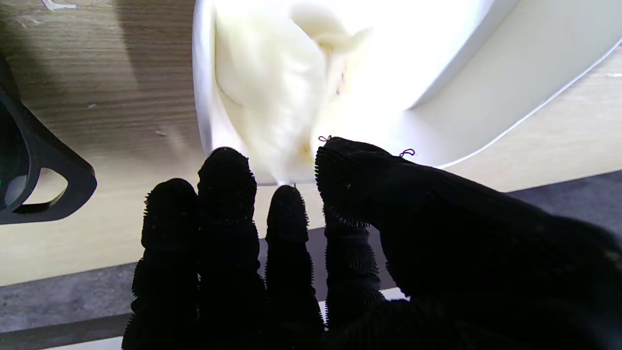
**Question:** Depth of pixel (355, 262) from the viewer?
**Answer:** Its depth is about 4.9 inches.

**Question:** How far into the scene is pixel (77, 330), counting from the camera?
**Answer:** Looks like 11.5 inches.

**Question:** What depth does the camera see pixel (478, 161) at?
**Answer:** Roughly 12.9 inches from the viewpoint.

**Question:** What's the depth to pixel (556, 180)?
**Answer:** 19.4 inches.

